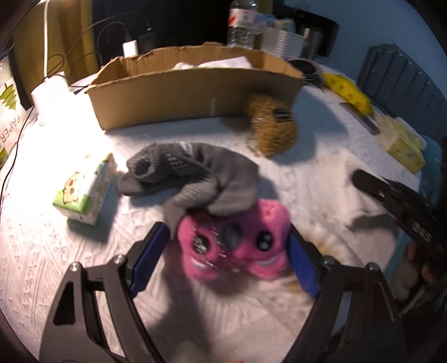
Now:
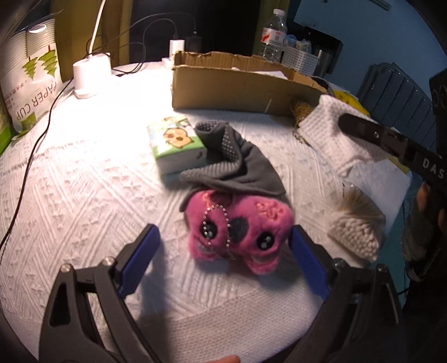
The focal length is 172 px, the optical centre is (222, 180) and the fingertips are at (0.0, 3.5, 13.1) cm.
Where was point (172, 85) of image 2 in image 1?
[93, 107]
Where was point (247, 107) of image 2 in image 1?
[188, 113]
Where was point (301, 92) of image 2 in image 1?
[258, 81]
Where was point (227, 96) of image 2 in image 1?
[163, 104]
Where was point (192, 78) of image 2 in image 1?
[113, 94]
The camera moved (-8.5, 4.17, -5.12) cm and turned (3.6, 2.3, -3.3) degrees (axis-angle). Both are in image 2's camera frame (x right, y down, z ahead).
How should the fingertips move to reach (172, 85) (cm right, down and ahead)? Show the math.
In image 1: (93, 107)
Lens distortion: too large to triangulate
Depth by eye ≈ 19.4 cm
Right of the camera ≈ -6.5 cm
Down from the camera ≈ -12.4 cm
Offset = (right, down, depth) - fingertips = (-6.5, -12.4, 19.4) - (0.0, 3.5, 13.1) = (-6.5, -15.9, 6.3) cm
Between the fingers? no
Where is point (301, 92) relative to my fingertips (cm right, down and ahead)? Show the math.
In image 1: (258, 81)
Lens distortion: too large to triangulate
Depth by eye ≈ 22.0 cm
Right of the camera ≈ 12.3 cm
Down from the camera ≈ -13.7 cm
Offset = (right, down, depth) - fingertips = (12.3, -13.7, 22.0) - (0.0, 3.5, 13.1) = (12.3, -17.2, 8.9) cm
Between the fingers? no
